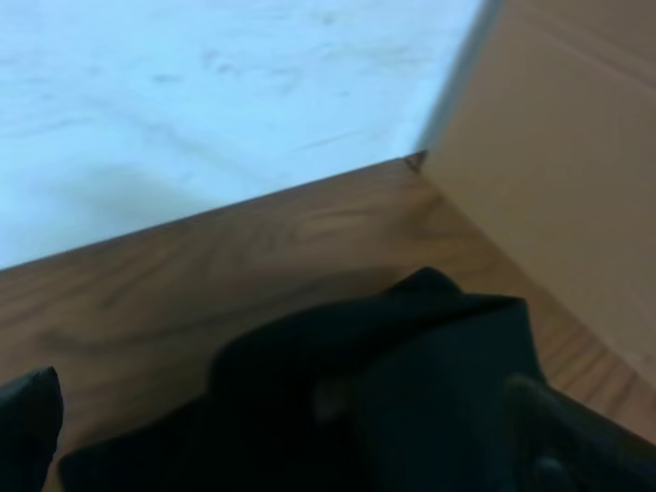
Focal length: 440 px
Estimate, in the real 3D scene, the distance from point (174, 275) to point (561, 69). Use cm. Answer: ~34.0 cm
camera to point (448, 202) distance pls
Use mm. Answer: ~477 mm
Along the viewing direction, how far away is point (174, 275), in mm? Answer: ~334 mm
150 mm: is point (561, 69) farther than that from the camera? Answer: yes
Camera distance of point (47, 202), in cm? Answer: ~28.4 cm
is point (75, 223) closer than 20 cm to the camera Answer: no
